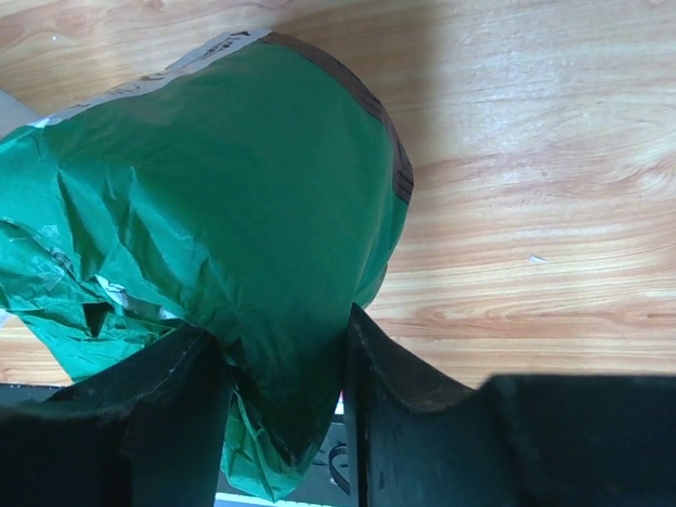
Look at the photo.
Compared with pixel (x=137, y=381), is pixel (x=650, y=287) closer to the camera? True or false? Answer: false
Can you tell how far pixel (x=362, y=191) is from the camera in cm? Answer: about 15 cm
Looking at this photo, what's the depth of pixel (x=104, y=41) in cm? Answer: about 23 cm
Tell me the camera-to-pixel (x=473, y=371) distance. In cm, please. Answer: about 29 cm
